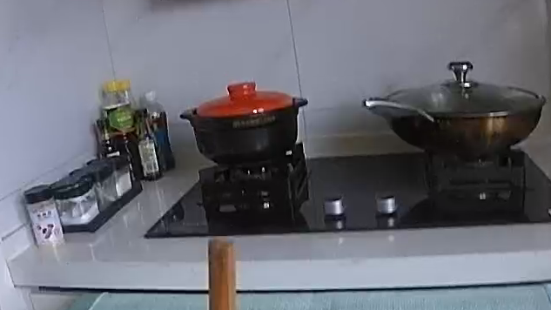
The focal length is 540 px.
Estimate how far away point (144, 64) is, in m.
1.328
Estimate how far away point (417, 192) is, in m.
0.933
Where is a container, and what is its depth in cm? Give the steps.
Location: (41, 203)
Opposite edges: (36, 186), (51, 245)
Span in the image = √((51 - 36)² + (245 - 186)²) = 61 px
Real span ≈ 11.4 cm
Depth = focal length × real span / span in the image = 540 × 11.4 / 61 = 100.9 cm
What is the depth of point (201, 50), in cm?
128.0
